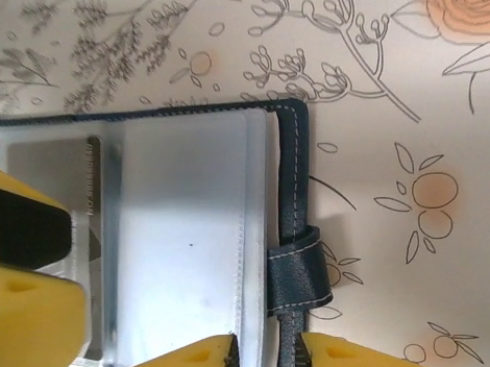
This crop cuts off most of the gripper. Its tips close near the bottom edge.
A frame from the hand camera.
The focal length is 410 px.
Please report the distance between the fingertips and the card holder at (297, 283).
A: 6.7 centimeters B: 3.7 centimeters C: 2.0 centimeters D: 12.3 centimeters
B
